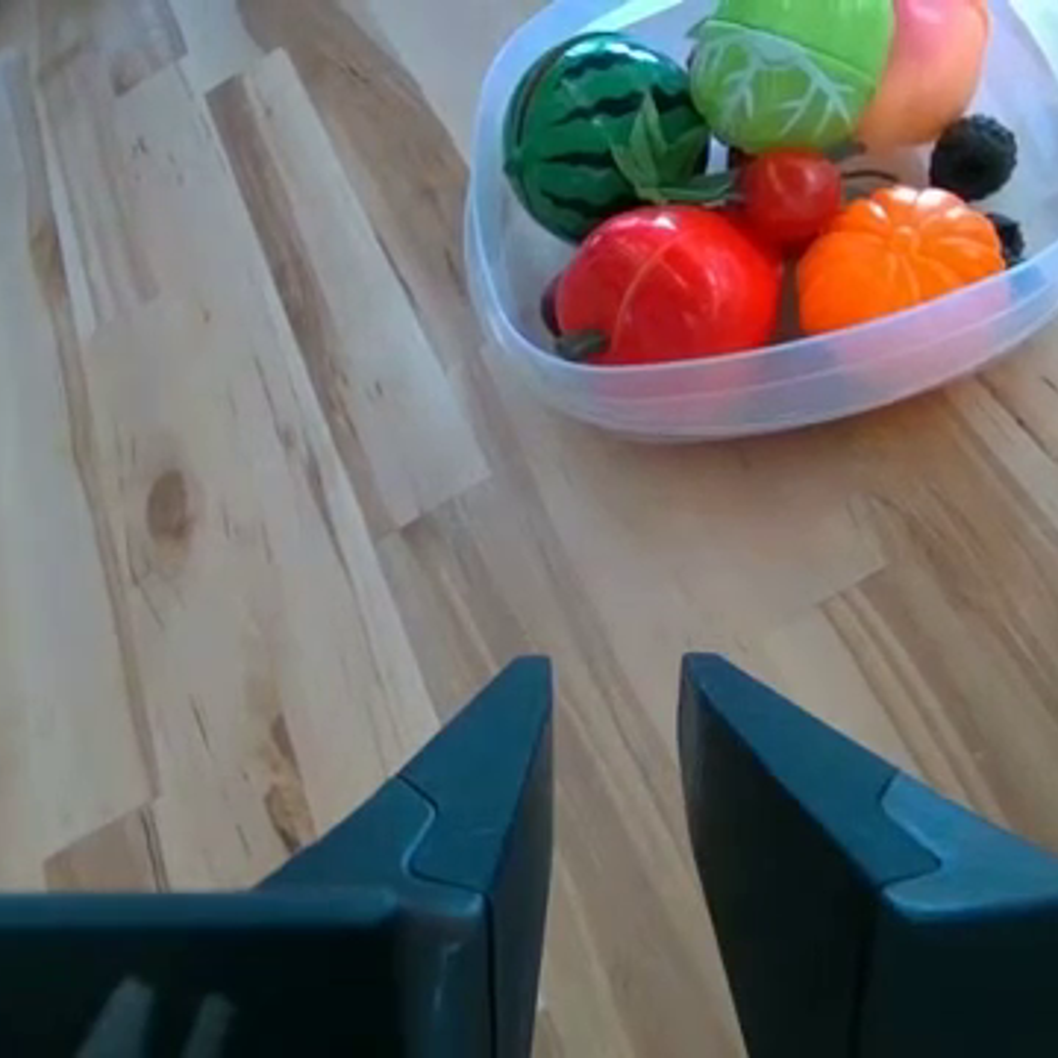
If I put my fingers on the right side of the tupperware, from the camera's view, are they between the tupperware and the striped green ball seen at (580, 92)?
Answer: No
From the camera's view, to catch the striped green ball seen at (580, 92) before it topples sideways into the orange ball seen at (906, 248), put the support on its right or left side?
Answer: Right
If air were blown at the tupperware from the outside inward toward the photo's middle, which way would the tupperware be pushed, left or right?
Answer: Left
